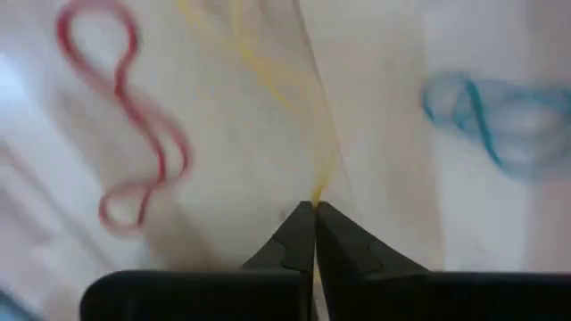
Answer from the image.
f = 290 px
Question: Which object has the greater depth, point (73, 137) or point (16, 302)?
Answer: Point (16, 302)

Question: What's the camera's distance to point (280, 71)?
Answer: 5.1 inches

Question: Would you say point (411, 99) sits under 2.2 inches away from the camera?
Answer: No

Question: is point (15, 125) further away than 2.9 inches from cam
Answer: Yes

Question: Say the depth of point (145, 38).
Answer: 4.9 inches

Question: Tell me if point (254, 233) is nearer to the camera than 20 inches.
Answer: Yes

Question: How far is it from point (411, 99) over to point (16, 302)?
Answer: 12.9 inches

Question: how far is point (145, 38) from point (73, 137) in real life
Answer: 2.8 inches

